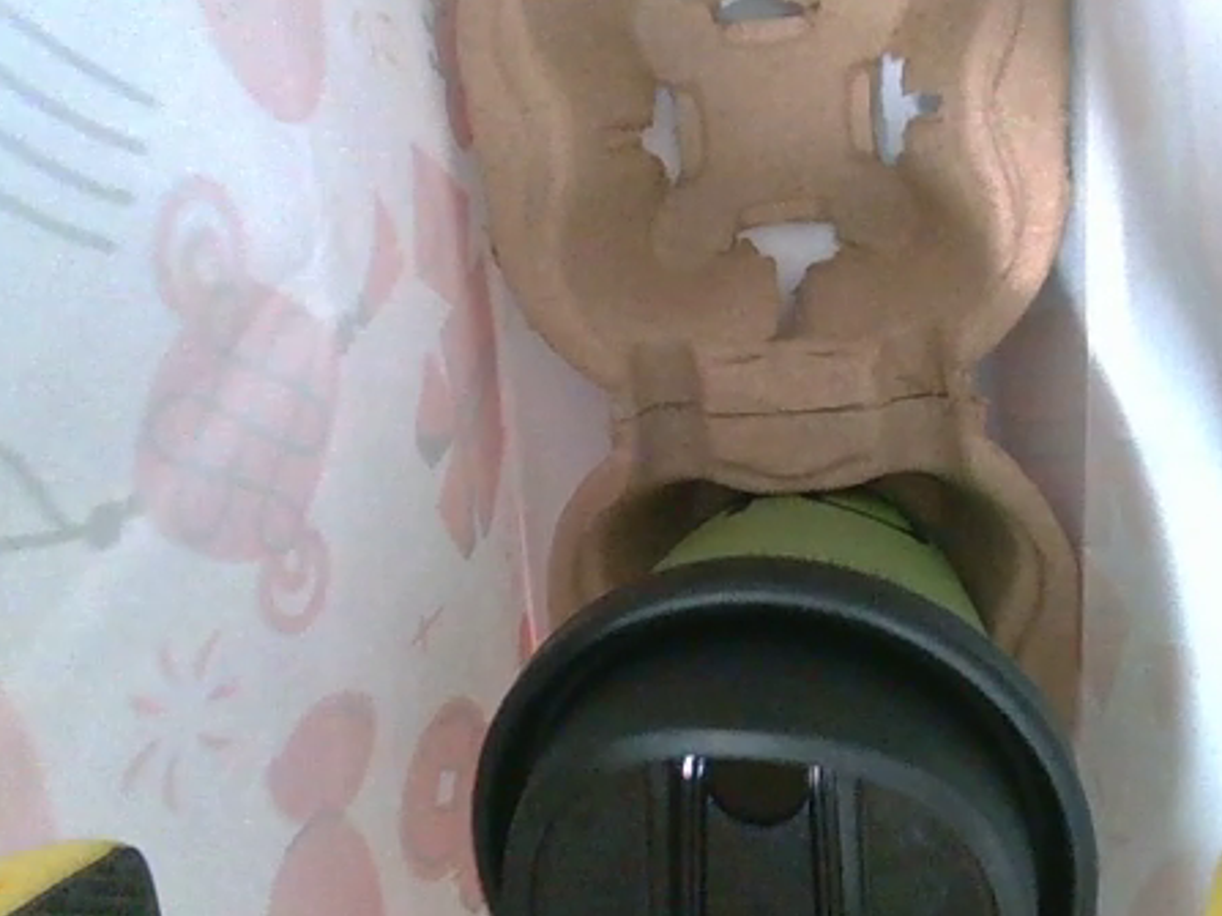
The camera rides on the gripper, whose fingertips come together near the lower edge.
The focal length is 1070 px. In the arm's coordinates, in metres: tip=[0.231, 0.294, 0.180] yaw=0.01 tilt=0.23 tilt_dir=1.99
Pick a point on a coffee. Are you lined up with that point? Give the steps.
Coffee: pixel (785, 854)
Spot straight below the gripper: (699, 711)
Gap right in the image ≈ 0.011 m
Gap up in the image ≈ -0.022 m
Image right, in the arm's axes = (cos(yaw), sin(yaw)) = (cos(0.01), sin(0.01)) = (1.000, 0.010)
Image up, in the arm's axes = (-sin(yaw), cos(yaw)) = (-0.010, 1.000)
Move = gap right × image right + gap up × image up = 0.011 × (1.000, 0.010) + (-0.022) × (-0.010, 1.000) = (0.011, -0.022) m
New position = tip + move = (0.231, 0.294) + (0.011, -0.022) = (0.242, 0.272) m
Length of the move = √(0.011² + (-0.022)²) = 0.025 m
Lined up (within 0.02 m)? 0.025 ≥ 0.02, so no
